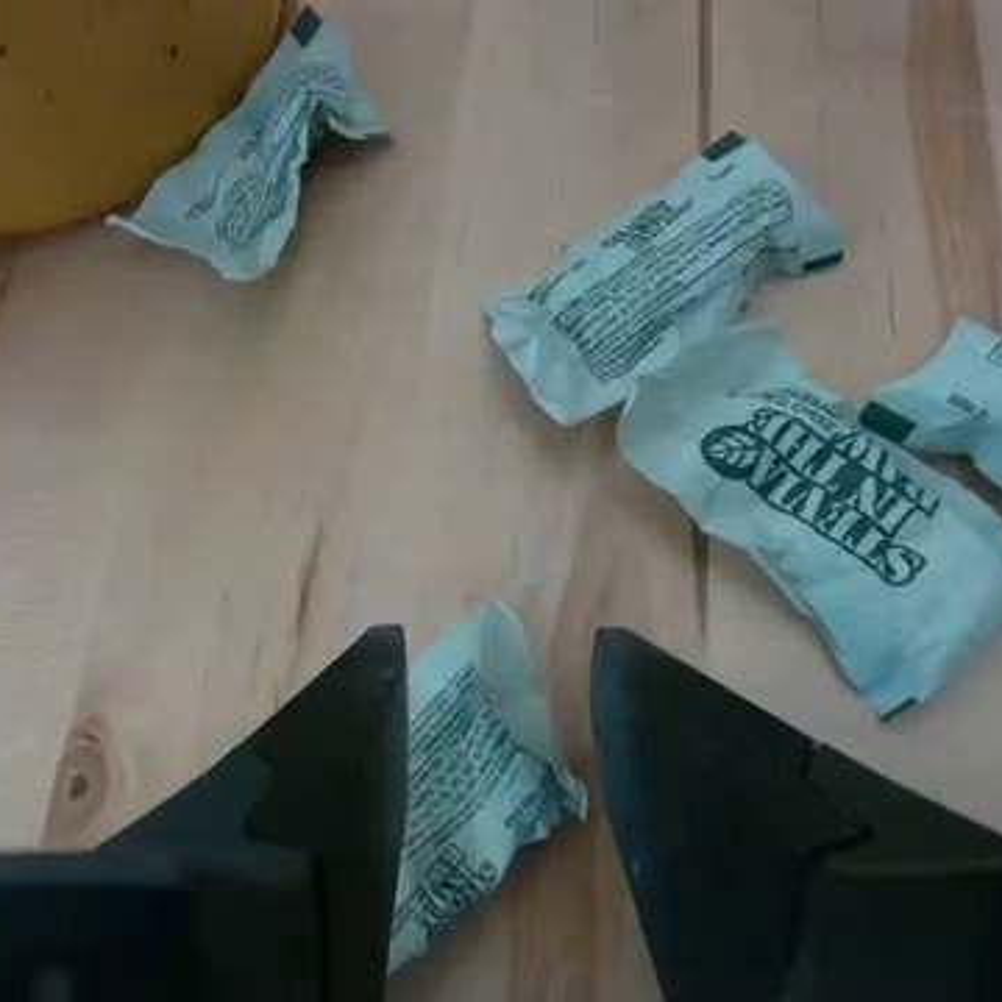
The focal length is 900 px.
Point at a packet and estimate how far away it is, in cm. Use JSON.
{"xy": [897, 560], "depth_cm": 11.5}
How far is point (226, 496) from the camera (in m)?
0.138
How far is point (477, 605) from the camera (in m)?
0.126
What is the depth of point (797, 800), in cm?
6.5
